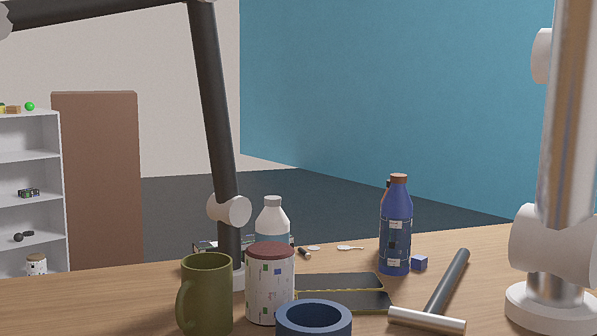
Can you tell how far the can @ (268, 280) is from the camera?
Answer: The depth is 85.7 cm.
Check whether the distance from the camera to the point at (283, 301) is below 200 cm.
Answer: Yep
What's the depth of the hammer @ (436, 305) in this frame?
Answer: I'd estimate 90.3 cm.
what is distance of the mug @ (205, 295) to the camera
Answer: Looks like 81.9 cm.
